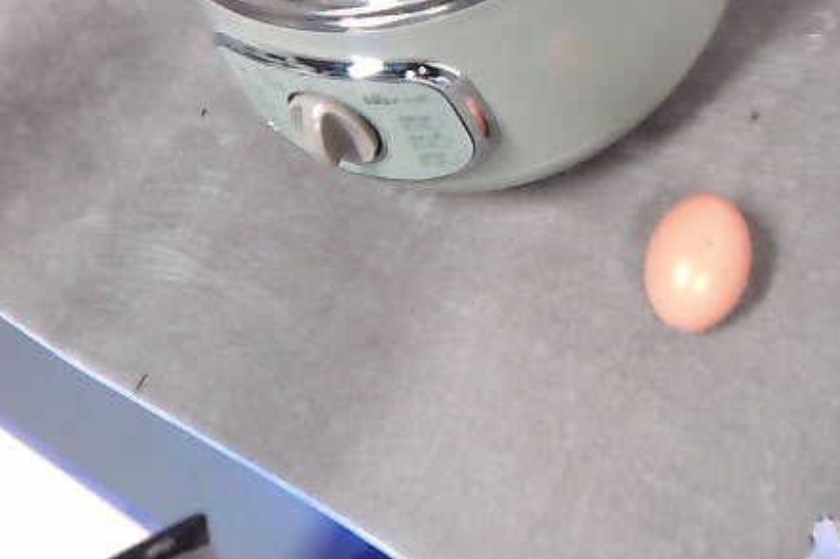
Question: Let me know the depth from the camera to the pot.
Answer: Approximately 0.317 m.

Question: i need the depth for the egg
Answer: Approximately 0.347 m.

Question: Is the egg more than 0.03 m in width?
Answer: Yes.

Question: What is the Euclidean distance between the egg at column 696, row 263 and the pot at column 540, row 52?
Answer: Approximately 0.102 m.

